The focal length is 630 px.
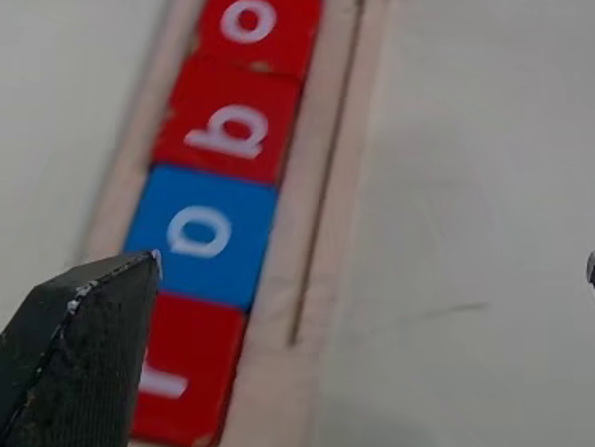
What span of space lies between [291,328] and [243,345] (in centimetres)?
1.2

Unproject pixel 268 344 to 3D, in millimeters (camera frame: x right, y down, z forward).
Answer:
(-6, 27, 143)

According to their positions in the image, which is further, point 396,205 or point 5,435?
point 396,205

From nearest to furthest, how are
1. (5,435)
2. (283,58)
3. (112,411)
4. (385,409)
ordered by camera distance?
(5,435), (112,411), (385,409), (283,58)

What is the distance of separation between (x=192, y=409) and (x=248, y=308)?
25mm

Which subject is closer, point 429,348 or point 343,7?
point 429,348

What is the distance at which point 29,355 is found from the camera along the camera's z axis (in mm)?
66

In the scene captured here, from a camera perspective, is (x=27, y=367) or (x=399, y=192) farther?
(x=399, y=192)

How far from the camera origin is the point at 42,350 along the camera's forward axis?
0.218 feet

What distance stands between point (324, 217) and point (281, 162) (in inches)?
0.73

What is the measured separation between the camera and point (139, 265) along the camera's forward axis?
0.096 m

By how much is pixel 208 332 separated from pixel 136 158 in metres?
0.050

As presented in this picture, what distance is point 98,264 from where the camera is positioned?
90mm

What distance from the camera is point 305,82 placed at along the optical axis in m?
0.175

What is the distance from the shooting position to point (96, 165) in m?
0.162

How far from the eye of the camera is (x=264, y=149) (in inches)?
6.37

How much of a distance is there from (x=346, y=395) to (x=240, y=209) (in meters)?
0.050

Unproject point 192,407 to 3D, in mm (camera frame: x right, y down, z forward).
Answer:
(-23, 40, 135)

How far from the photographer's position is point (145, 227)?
0.152 metres

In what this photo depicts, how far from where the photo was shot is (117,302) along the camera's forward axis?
0.279 ft

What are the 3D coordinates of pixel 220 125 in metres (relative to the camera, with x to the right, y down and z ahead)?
(-0.020, -0.025, 0.164)

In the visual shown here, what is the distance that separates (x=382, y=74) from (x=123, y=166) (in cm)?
7.5

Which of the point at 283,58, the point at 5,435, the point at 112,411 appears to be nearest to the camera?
the point at 5,435
